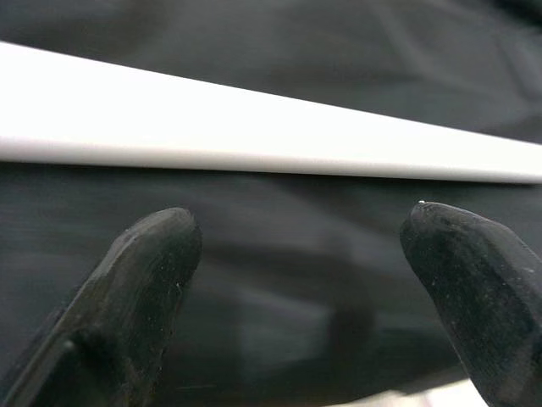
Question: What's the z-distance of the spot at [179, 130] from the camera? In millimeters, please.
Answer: 116

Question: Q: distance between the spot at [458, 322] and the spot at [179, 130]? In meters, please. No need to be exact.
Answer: 0.10

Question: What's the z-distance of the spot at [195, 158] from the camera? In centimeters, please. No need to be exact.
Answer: 12

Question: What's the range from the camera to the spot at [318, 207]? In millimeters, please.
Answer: 142

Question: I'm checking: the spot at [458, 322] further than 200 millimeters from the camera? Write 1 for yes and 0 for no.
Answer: 0

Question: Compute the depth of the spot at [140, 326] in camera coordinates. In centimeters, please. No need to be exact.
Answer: 7

